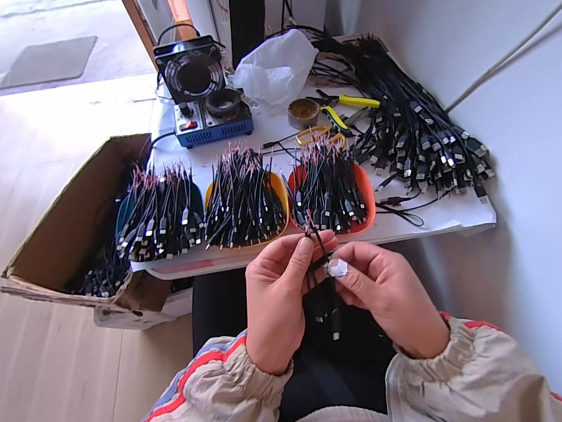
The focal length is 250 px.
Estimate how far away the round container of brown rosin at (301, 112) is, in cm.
53.5
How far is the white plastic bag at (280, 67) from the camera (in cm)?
55.4
